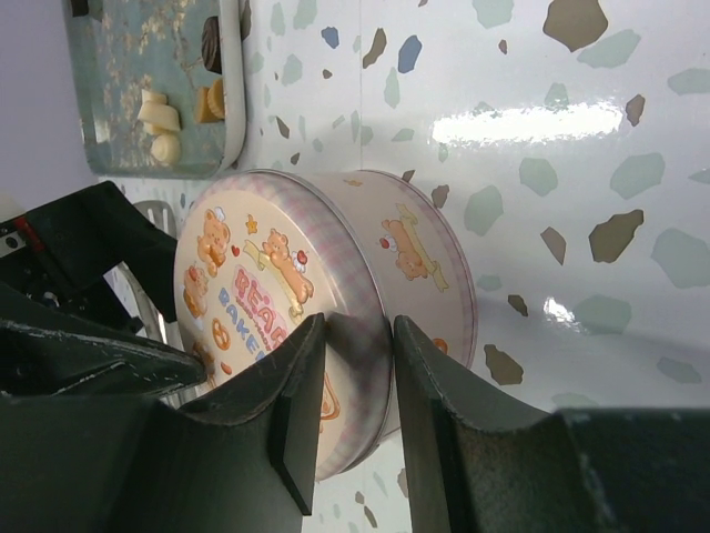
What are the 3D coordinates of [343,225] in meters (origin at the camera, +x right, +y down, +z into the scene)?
(-0.007, -0.017, 0.155)

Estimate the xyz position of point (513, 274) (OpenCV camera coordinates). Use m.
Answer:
(0.058, 0.001, 0.170)

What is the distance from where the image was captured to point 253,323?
6.99 inches

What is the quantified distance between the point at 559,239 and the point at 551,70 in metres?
0.057

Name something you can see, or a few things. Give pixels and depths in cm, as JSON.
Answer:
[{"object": "tray", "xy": [133, 78], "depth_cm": 43.8}]

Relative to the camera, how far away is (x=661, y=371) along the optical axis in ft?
0.449

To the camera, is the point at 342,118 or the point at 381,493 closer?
the point at 342,118

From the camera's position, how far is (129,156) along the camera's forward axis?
1.639 ft

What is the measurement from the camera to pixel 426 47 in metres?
0.182

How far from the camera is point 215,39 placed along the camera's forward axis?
0.276 m

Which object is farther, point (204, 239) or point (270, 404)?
point (204, 239)

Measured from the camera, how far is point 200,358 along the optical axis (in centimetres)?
21.3

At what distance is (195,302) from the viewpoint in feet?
0.684

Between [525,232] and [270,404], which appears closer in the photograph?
[270,404]

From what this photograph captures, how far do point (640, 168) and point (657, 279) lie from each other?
0.113ft

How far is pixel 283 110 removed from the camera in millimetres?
265

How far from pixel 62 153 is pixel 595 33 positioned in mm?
760
